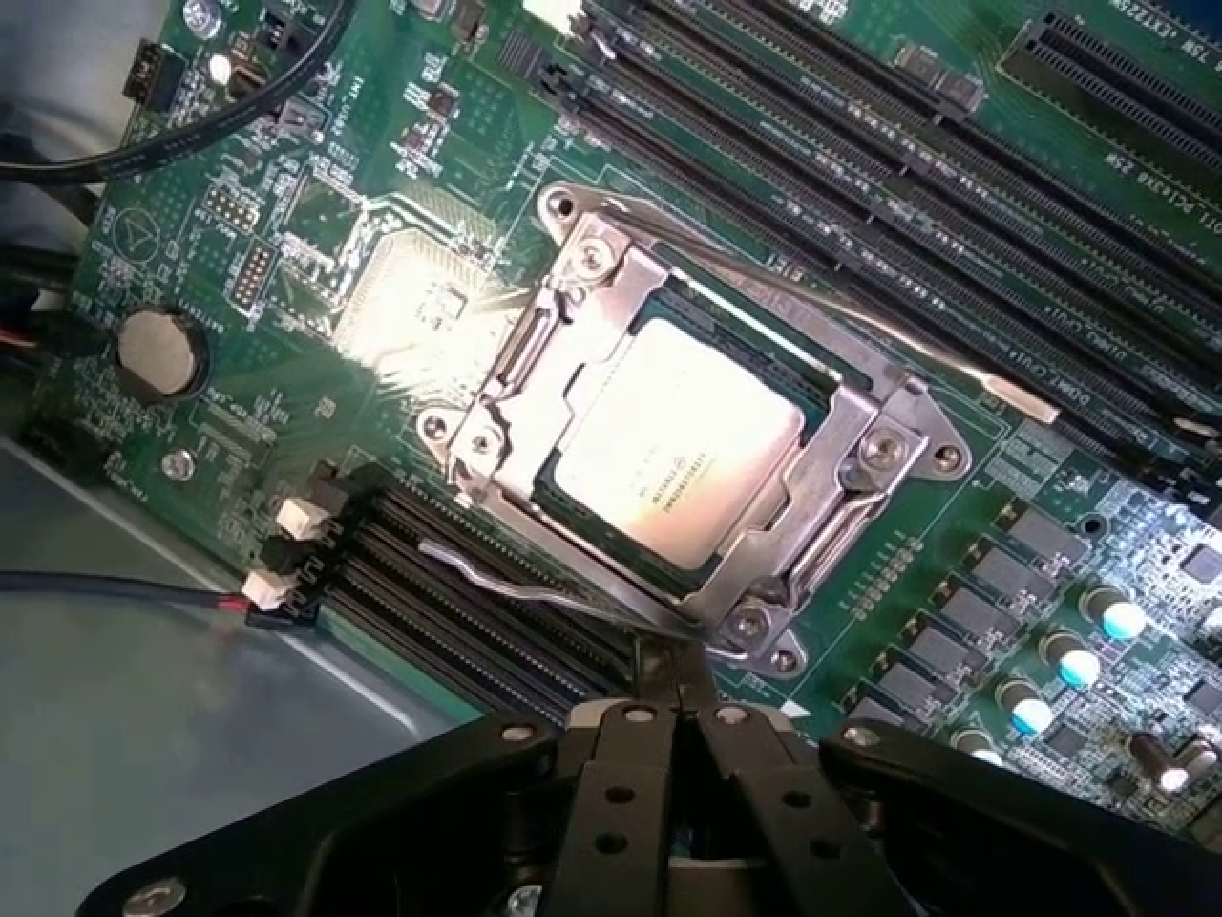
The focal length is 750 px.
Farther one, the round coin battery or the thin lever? My answer is the round coin battery.
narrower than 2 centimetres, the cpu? nope
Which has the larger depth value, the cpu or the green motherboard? I think the green motherboard.
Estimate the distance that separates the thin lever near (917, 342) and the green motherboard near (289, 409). Around 13.9 centimetres.
